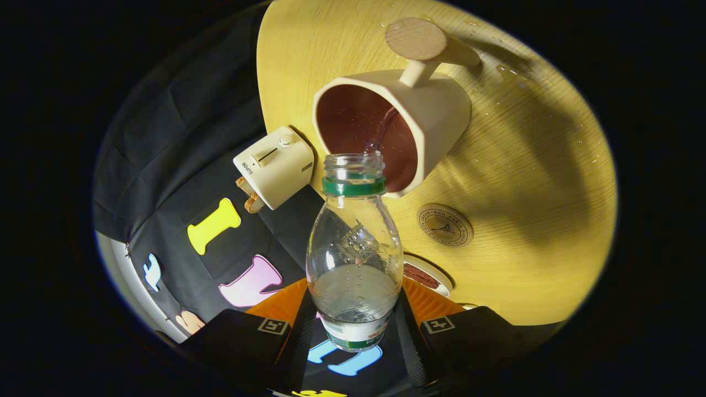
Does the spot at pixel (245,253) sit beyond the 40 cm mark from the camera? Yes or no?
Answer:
yes
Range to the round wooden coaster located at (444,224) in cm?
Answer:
roughly 25.5 cm
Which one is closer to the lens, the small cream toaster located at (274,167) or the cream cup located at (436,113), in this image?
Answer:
the cream cup
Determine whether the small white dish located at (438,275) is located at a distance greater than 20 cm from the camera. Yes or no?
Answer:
yes
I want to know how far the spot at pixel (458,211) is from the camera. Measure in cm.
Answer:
roughly 21.5 cm
